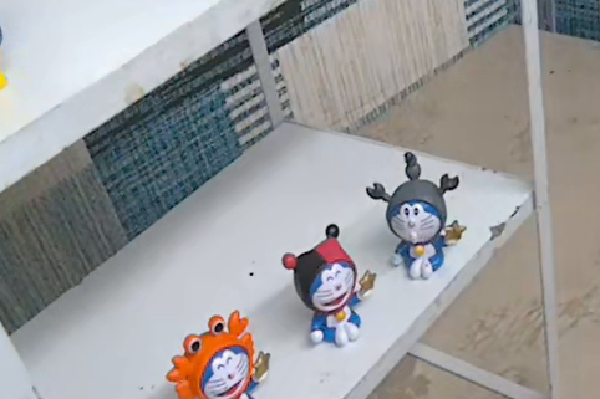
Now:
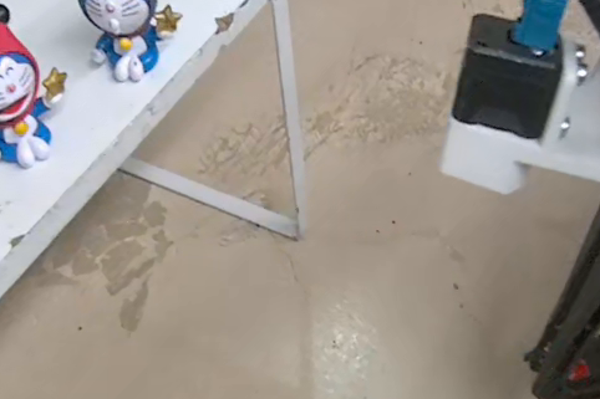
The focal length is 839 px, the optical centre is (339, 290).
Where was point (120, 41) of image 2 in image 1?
[415, 248]
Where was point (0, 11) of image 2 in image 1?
[332, 229]
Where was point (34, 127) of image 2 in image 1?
[349, 315]
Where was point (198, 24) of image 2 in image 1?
[477, 233]
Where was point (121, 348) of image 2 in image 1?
out of view
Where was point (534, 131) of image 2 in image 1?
moved
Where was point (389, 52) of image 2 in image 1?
out of view
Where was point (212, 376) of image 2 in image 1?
out of view
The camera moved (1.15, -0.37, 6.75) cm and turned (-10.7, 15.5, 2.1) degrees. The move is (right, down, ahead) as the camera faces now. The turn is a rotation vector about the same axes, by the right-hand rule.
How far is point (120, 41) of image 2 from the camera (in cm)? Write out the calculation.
Match in image 1: (415, 248)
Lens distortion: small, but non-square pixels can throw off triangulation
Depth by eye ≈ 32.9 cm
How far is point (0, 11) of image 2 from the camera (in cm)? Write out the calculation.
Match in image 1: (332, 229)
Lens distortion: small, but non-square pixels can throw off triangulation
Depth by eye ≈ 29.1 cm
